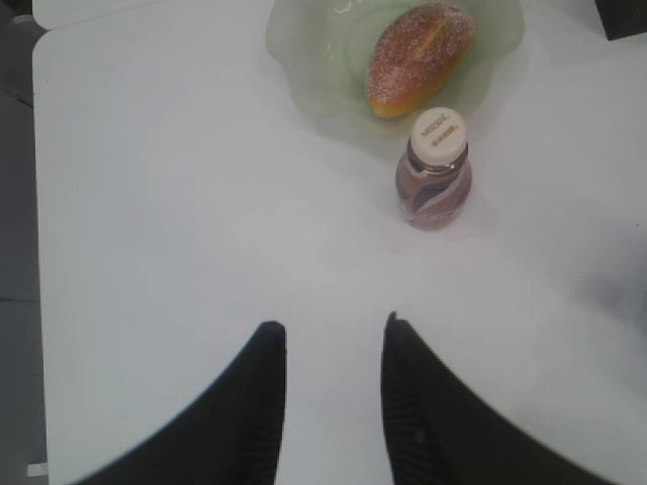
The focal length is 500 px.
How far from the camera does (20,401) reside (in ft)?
3.482

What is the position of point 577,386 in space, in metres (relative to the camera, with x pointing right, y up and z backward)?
(0.200, -0.127, -0.397)

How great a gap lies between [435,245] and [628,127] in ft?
0.624

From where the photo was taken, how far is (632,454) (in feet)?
1.250

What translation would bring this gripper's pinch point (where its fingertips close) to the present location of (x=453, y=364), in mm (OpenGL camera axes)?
(106, -84, -296)

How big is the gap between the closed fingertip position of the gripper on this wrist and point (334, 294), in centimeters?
32.6

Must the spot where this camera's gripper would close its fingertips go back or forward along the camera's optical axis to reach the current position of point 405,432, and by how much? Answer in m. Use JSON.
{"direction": "back", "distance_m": 0.027}

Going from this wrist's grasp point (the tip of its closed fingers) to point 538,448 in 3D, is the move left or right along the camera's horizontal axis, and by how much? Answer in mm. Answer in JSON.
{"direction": "right", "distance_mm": 28}

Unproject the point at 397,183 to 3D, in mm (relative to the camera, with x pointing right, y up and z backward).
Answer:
(56, 32, -373)

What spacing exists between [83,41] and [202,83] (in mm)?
153

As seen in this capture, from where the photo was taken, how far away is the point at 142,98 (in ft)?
1.706

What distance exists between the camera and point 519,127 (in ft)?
1.456

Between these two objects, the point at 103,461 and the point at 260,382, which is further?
the point at 103,461

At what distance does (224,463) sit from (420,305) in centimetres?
37.9

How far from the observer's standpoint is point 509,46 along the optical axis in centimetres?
41.4

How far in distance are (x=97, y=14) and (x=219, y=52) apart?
15.5 cm

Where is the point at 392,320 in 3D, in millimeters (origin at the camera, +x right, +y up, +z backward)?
(60, -83, -431)

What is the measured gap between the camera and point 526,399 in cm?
40.1

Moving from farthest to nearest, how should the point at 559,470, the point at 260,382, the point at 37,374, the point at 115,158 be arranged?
the point at 37,374, the point at 115,158, the point at 260,382, the point at 559,470

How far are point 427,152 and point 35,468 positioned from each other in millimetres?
1199

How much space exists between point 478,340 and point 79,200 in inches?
16.09

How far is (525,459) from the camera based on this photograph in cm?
6.7

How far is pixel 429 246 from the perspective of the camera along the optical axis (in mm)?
437

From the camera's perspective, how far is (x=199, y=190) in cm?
48.9

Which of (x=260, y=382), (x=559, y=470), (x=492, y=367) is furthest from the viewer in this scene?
(x=492, y=367)

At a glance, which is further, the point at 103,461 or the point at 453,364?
the point at 103,461

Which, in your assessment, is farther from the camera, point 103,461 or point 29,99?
point 29,99
